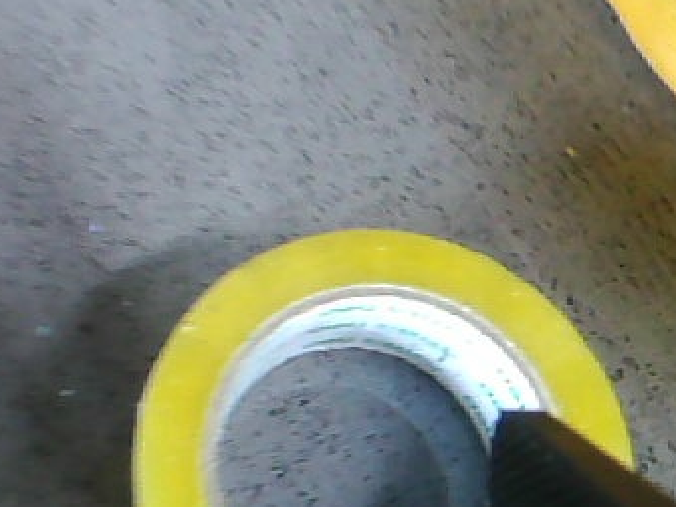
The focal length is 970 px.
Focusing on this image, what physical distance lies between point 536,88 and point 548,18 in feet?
0.089

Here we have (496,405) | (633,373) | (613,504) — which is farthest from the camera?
(633,373)

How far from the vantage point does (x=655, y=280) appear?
300mm

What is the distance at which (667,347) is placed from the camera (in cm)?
29.3

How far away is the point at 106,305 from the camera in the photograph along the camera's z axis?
27.8cm

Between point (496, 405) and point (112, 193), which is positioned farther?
point (112, 193)

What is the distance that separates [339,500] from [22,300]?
10.6cm

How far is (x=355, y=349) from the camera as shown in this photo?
0.931 ft

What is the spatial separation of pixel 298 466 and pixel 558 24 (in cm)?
16.8

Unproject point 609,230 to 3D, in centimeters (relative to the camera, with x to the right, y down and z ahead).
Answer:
(8.1, -0.7, 30.4)

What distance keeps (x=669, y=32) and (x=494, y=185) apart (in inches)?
2.60

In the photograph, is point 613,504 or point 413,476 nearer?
point 613,504

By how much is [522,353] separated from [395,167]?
9.2 centimetres

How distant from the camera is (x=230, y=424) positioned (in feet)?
0.887

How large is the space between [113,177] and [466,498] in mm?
139

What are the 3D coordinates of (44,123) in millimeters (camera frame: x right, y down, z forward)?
(-92, -41, 297)

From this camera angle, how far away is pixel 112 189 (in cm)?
29.2

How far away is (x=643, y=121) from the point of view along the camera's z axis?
317 millimetres

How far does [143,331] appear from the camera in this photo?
0.907ft

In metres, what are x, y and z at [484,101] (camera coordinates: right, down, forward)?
(0.046, -0.049, 0.316)

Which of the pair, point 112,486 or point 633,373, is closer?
point 112,486

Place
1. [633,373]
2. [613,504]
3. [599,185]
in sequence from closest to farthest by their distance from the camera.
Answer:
[613,504]
[633,373]
[599,185]

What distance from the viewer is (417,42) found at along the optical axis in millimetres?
323
